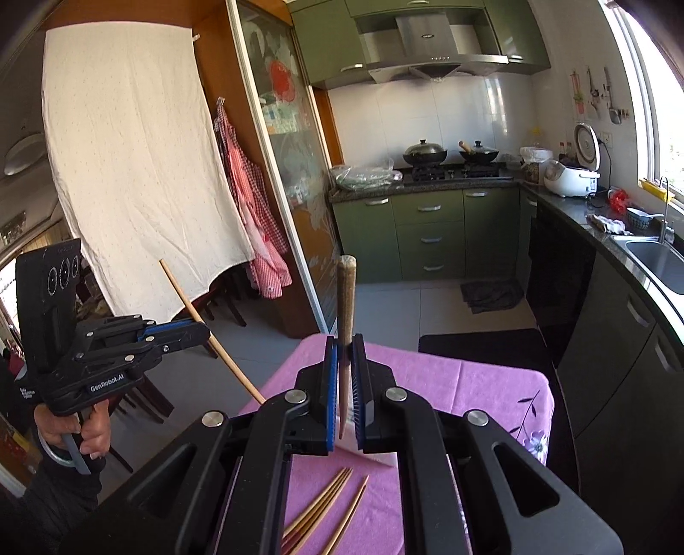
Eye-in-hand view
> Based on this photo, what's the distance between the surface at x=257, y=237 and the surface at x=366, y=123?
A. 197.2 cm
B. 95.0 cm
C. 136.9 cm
C.
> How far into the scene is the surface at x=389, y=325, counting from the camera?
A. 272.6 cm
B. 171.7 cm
B.
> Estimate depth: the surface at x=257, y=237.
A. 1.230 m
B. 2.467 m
A.
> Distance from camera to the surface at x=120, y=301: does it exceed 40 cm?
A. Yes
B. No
A.
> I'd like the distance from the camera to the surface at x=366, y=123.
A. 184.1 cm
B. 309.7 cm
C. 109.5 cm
A.
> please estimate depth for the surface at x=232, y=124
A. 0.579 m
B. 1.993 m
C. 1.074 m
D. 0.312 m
C.
